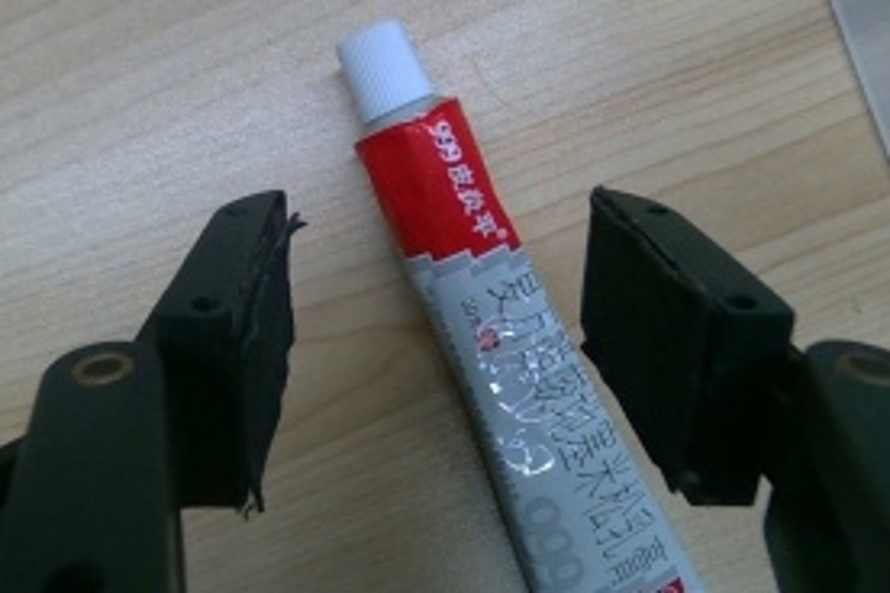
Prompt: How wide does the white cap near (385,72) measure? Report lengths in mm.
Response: roughly 14mm

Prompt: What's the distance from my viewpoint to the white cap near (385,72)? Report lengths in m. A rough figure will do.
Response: 0.13m from the camera.

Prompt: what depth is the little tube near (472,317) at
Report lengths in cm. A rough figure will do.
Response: Close to 13cm.

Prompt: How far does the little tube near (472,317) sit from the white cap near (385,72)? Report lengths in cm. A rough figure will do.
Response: Estimated: 5cm.

